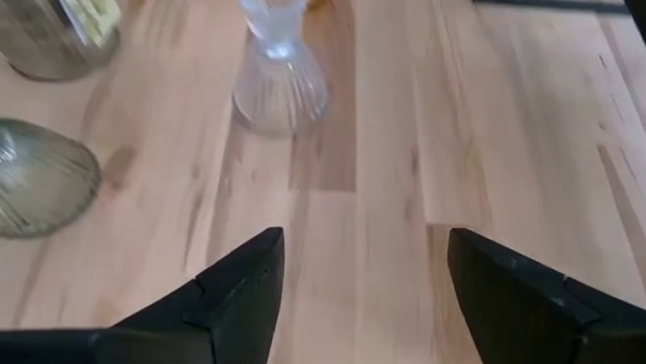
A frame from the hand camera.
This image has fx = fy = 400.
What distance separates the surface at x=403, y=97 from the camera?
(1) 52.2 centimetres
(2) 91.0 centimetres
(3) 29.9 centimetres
3

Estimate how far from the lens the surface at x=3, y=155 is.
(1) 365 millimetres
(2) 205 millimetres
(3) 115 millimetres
2

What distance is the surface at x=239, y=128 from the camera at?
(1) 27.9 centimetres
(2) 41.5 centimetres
1

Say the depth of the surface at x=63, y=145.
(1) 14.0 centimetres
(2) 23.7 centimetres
2

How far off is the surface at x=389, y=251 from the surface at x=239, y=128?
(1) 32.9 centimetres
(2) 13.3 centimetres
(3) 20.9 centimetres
2

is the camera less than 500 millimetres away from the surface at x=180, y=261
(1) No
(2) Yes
2

